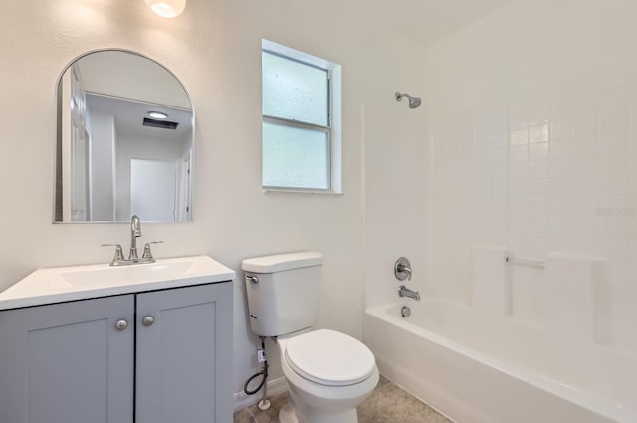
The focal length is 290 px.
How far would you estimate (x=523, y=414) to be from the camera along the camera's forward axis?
4.03ft

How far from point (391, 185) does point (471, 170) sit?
22.8 inches

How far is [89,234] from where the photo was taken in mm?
1256

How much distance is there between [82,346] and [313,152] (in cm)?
154

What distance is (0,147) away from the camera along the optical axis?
1.12m

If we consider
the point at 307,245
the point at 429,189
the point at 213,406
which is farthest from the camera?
the point at 429,189

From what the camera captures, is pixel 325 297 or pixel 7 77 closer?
pixel 7 77

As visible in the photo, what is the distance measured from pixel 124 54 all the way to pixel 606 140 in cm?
240

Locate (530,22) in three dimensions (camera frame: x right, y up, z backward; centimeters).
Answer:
(130, 117, -181)

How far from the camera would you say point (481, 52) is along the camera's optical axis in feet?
6.78

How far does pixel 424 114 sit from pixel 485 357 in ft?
5.85

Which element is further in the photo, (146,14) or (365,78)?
(365,78)

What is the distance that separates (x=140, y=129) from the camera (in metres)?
1.39

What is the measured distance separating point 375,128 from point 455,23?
954 millimetres

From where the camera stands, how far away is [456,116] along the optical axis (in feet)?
7.27

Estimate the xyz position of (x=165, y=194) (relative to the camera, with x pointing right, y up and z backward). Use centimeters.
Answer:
(-74, 8, -141)

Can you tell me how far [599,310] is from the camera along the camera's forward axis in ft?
4.99

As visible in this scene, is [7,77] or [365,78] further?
[365,78]

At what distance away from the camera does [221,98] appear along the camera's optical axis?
1529 millimetres

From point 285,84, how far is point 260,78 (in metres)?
0.31

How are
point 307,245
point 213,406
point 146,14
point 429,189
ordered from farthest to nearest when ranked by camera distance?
1. point 429,189
2. point 307,245
3. point 146,14
4. point 213,406

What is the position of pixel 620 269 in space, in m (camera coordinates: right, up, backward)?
(1.52, -0.29, -1.47)

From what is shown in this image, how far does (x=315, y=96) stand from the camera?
203cm
